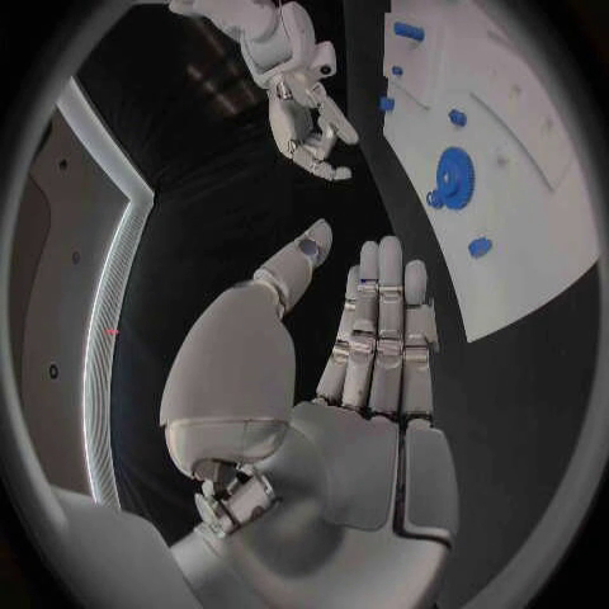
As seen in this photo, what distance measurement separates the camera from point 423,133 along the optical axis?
0.582 feet

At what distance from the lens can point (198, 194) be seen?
3.373 ft

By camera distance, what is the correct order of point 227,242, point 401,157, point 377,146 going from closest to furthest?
point 401,157 → point 377,146 → point 227,242

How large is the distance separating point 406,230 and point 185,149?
165.2 centimetres

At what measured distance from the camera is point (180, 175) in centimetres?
111.2

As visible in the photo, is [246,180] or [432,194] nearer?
[432,194]

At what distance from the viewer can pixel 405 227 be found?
0.334 m

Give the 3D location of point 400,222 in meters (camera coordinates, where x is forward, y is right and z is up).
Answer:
(0.355, 0.216, 0.154)

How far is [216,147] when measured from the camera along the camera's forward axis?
3.541 ft

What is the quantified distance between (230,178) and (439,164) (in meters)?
1.250

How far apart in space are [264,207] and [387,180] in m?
0.680

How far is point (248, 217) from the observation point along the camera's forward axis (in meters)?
0.867

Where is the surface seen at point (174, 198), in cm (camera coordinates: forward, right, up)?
(107.4, -110.3, 70.3)

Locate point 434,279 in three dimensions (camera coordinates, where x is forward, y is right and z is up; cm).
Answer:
(25.0, 21.7, 3.4)

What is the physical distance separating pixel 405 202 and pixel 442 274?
0.529 feet

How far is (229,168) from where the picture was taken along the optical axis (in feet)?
3.466

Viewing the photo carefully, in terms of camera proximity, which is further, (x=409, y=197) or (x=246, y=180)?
(x=246, y=180)

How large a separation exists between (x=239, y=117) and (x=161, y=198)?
889 mm

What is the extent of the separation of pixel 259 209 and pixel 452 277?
0.906m

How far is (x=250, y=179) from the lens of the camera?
38.05 inches

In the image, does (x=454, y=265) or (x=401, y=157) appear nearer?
(x=454, y=265)

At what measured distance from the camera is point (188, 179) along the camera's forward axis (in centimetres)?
112.4

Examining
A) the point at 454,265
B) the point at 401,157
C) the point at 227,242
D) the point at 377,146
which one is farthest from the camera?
the point at 227,242
